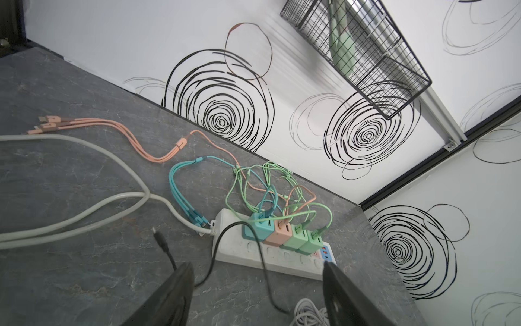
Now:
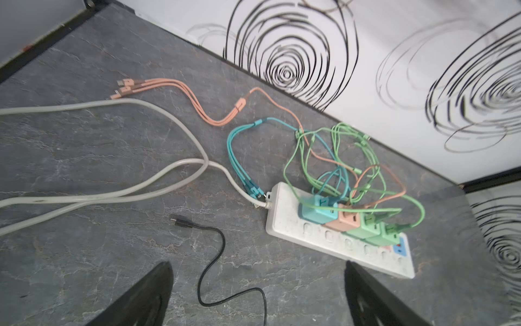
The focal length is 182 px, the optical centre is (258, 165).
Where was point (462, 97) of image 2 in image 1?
[343, 140]
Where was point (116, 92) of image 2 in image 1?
[36, 128]
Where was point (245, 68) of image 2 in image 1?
[184, 116]
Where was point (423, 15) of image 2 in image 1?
[309, 89]
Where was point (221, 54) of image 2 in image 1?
[159, 103]
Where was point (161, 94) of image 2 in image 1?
[94, 133]
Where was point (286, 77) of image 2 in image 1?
[221, 125]
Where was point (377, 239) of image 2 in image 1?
[307, 247]
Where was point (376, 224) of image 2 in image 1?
[304, 231]
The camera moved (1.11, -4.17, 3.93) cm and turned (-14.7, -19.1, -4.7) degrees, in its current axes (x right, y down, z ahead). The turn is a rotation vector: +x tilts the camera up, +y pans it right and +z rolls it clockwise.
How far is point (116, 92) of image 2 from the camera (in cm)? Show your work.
In image 1: (36, 128)
Lens distortion: small
Corrected for the turn = (36, 128) rotated by (14.7, 19.1, 4.7) degrees = (140, 80)
Shift in x = 140 - 116 = 24 px
Pixels from centre = 140 - 258 = -118 px
Depth = (focal length * move right - pixels from centre * move ahead) / shift = (182 * 1.11 - (-118) * 3.93) / 24 = (202.02 - (-463.74)) / 24 = 665.76 / 24 = 27.7 cm
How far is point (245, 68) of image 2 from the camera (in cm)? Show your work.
In image 1: (184, 116)
Lens distortion: small, but non-square pixels can throw off triangulation
Depth by eye ~ 47.1 cm
